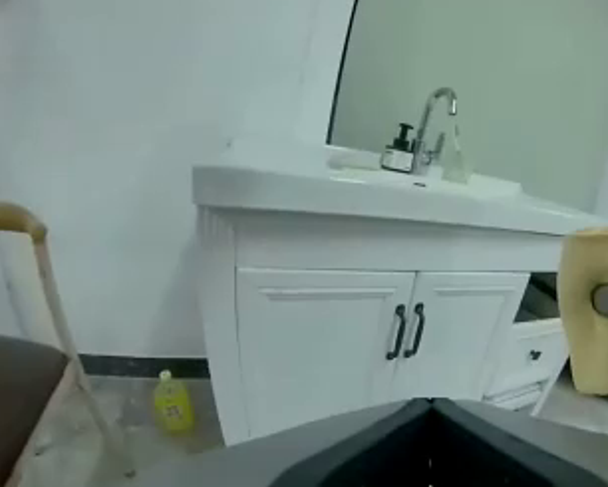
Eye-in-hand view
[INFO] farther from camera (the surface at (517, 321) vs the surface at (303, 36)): The surface at (303, 36).
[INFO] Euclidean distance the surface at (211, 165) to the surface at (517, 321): 736 mm.
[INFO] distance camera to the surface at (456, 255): 479 mm.
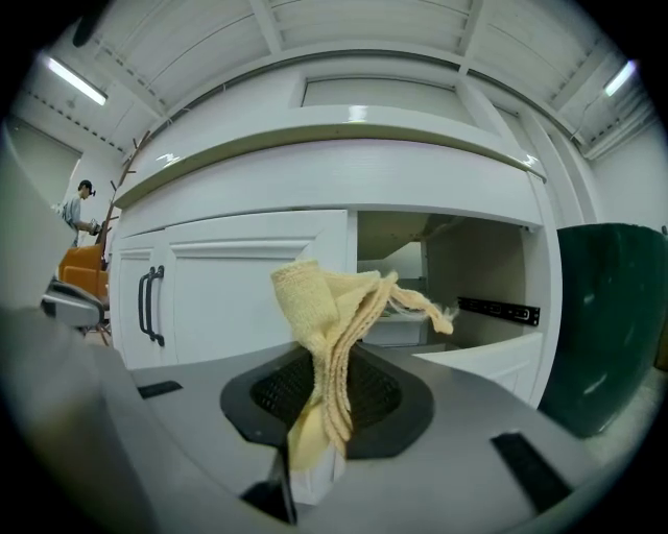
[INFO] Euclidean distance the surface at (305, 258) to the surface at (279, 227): 43 mm.
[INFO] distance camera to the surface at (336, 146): 160 mm.
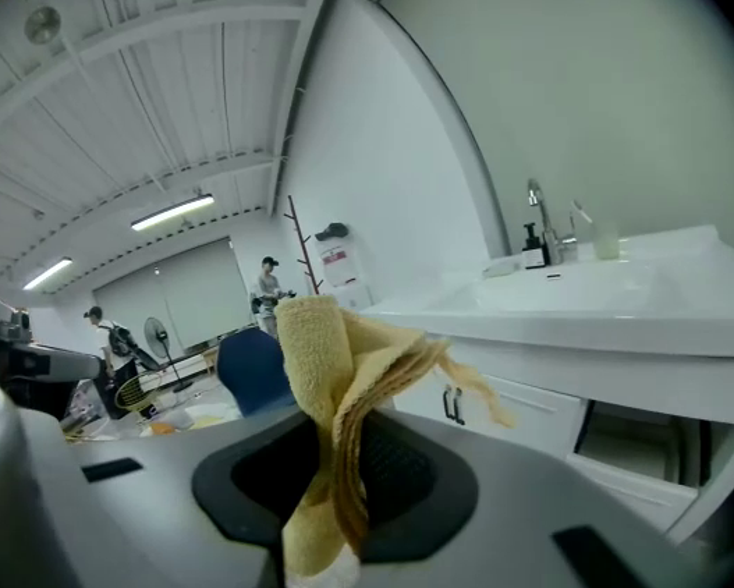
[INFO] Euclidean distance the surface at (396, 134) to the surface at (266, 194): 3654 mm.
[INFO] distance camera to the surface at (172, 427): 1083 mm.
